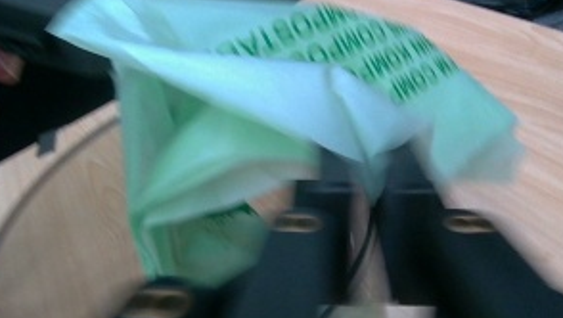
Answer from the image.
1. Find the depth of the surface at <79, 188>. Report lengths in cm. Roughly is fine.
Its depth is about 22 centimetres.
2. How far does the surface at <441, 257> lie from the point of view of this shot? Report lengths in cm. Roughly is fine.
It's 6 centimetres away.
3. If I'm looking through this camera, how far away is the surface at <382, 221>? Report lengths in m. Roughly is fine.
0.08 metres from the camera.
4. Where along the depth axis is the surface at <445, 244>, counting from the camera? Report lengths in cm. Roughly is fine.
Roughly 6 centimetres from the viewpoint.
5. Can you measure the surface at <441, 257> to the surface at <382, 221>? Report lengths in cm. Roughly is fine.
My estimate is 2 centimetres.
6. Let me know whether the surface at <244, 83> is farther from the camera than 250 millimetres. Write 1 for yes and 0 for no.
0
